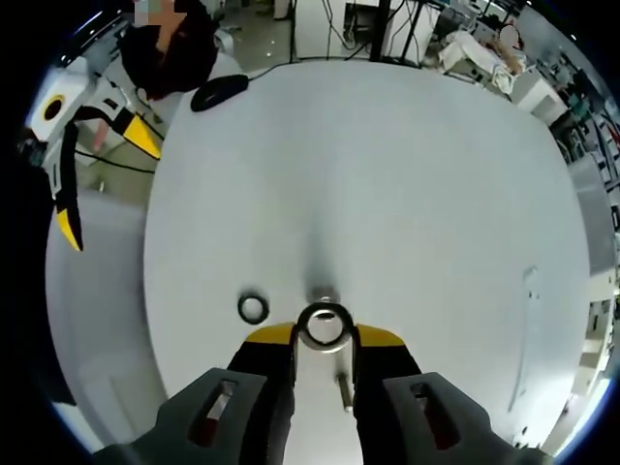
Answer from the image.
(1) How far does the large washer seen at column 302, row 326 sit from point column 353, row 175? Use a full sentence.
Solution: Taking depth into account, point column 353, row 175 and the large washer seen at column 302, row 326 are 176 millimetres apart.
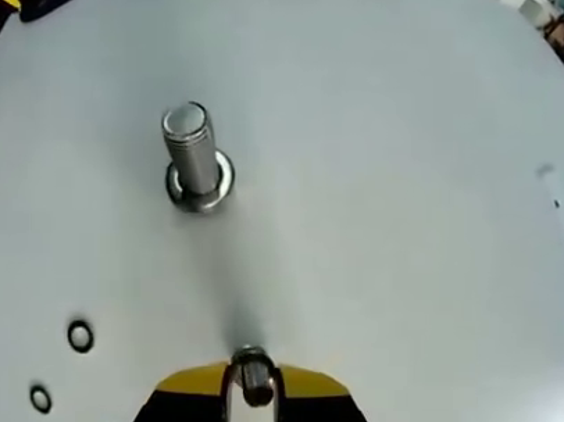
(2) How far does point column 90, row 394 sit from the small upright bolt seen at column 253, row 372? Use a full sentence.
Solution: Taking depth into account, the small upright bolt seen at column 253, row 372 and point column 90, row 394 are 96 millimetres apart.
